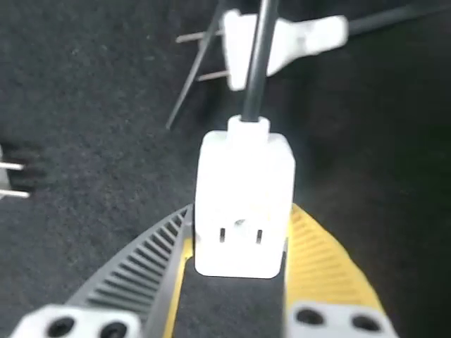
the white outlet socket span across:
3cm.
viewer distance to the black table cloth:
12cm.
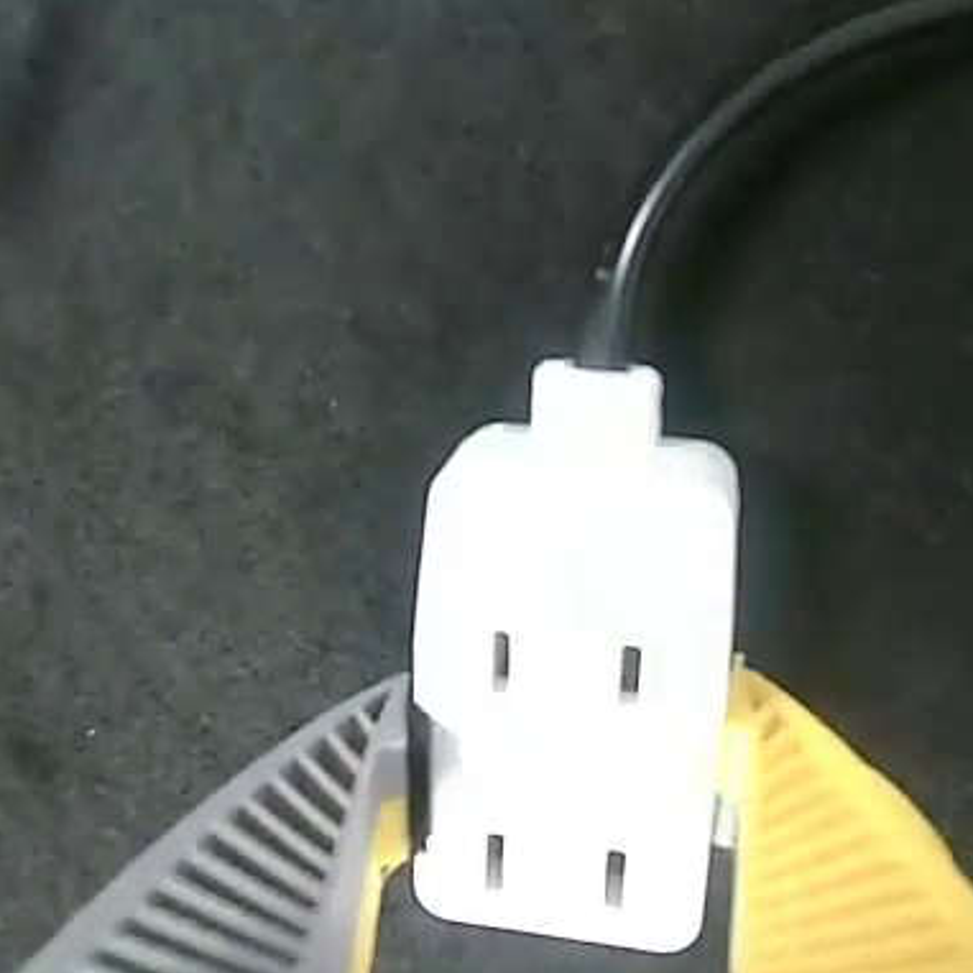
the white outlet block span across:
3cm.
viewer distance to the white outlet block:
11cm.
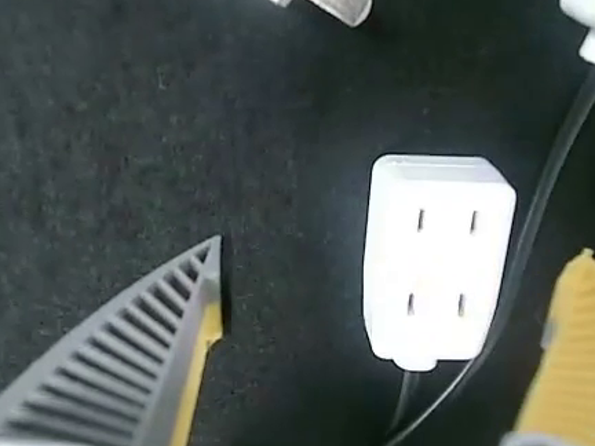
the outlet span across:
3cm.
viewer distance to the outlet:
14cm.
